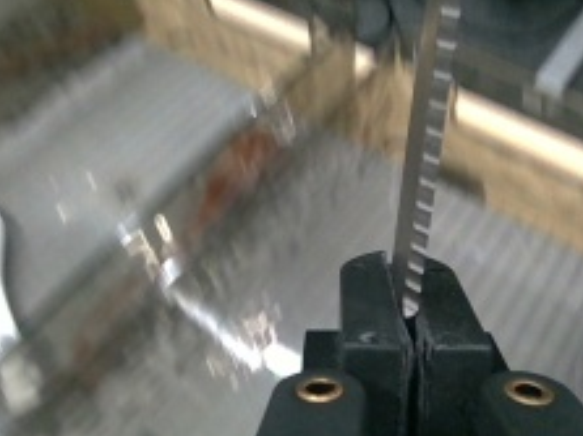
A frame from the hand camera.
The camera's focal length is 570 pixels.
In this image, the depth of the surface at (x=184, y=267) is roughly 0.273 m.
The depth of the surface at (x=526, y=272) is 0.287 m.
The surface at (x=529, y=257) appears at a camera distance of 0.293 m.
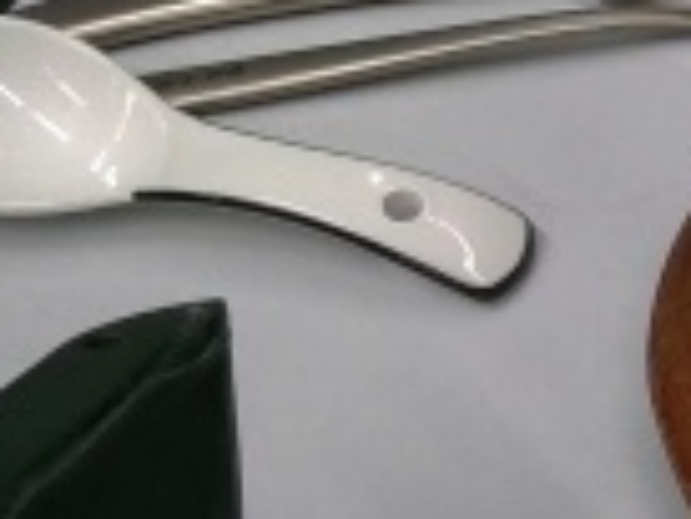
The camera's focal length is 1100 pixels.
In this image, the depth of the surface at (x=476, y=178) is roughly 0.188 m.
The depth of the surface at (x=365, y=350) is 0.171 m.
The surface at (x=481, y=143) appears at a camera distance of 0.193 m.
